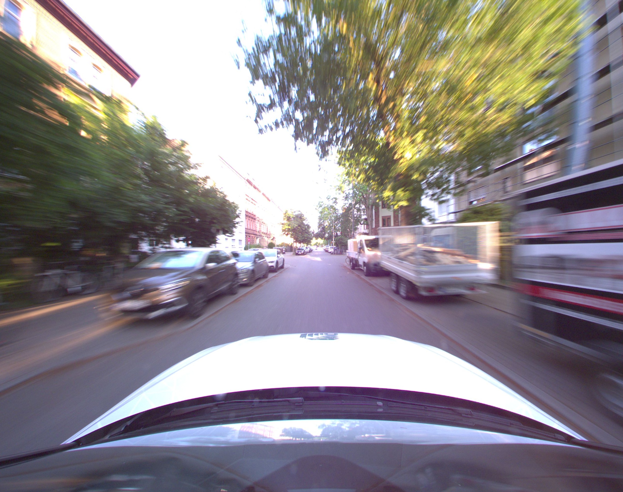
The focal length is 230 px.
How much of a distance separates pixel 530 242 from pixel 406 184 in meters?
6.79

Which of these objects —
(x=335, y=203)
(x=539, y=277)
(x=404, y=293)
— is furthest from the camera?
(x=335, y=203)

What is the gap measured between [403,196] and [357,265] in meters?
7.41

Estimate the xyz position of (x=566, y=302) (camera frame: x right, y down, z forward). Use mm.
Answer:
(2740, 621, 2547)

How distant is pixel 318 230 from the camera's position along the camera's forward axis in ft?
243

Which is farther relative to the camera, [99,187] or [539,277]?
[99,187]

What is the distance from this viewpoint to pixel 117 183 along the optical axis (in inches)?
311

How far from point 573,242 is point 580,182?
610 mm

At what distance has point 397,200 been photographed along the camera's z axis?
31.4 feet

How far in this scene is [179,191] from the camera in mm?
10686

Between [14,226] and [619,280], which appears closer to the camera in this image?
[619,280]

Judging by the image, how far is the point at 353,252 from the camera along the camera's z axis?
1493cm

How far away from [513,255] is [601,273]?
3.25 feet

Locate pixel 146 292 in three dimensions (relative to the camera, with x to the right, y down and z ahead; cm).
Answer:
(-328, 92, 450)

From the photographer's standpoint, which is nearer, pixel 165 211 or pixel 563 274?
pixel 563 274

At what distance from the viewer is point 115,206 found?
8916 millimetres

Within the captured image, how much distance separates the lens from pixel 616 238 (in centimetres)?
210

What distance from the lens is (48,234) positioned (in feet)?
24.7

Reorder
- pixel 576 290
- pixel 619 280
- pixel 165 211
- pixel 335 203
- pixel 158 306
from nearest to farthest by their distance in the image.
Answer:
1. pixel 619 280
2. pixel 576 290
3. pixel 158 306
4. pixel 165 211
5. pixel 335 203

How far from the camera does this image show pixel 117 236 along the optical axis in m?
9.82

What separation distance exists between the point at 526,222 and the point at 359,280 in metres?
7.89

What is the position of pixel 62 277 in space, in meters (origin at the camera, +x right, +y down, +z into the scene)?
(-7.56, 0.97, 6.96)

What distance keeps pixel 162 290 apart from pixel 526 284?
594 cm
